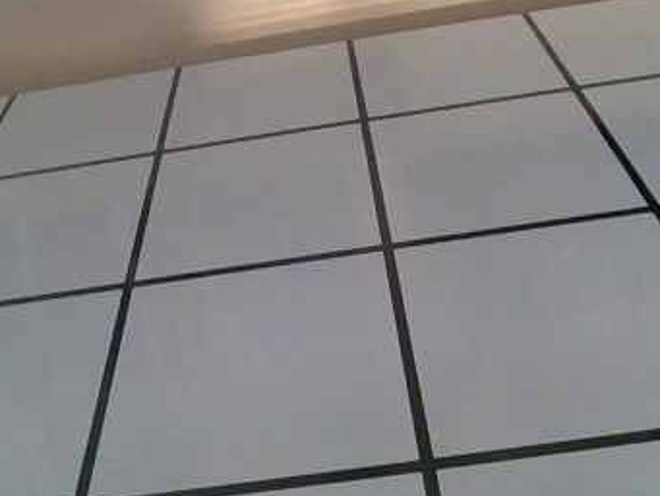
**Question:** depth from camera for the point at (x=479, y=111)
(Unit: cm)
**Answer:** Close to 35.9 cm.

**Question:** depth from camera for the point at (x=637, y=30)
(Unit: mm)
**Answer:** The depth is 404 mm.

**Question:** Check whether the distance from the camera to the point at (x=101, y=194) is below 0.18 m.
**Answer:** nope

